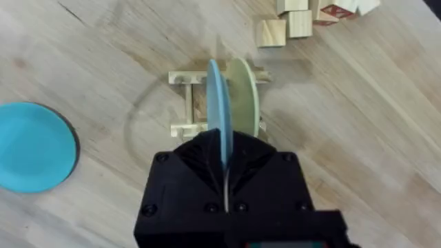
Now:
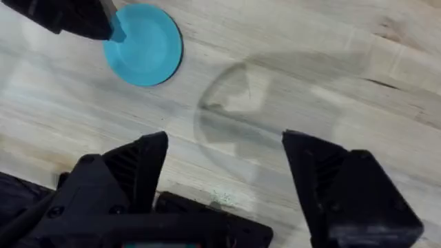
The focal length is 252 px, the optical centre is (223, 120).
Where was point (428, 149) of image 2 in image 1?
out of view
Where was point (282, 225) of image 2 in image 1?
out of view
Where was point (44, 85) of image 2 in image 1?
out of view
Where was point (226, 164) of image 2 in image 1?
out of view
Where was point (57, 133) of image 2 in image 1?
out of view
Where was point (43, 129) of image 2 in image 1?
out of view
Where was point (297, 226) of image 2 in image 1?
out of view
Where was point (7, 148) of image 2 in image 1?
out of view
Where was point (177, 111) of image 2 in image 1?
[48, 222]
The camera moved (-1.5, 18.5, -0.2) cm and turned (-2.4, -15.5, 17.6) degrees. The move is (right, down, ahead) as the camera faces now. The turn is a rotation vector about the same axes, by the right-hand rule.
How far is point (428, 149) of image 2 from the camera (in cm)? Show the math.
In image 1: out of view, so can't triangulate
Depth ≈ 37.7 cm
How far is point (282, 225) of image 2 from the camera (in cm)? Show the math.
In image 1: out of view, so can't triangulate
Depth ≈ 42.1 cm
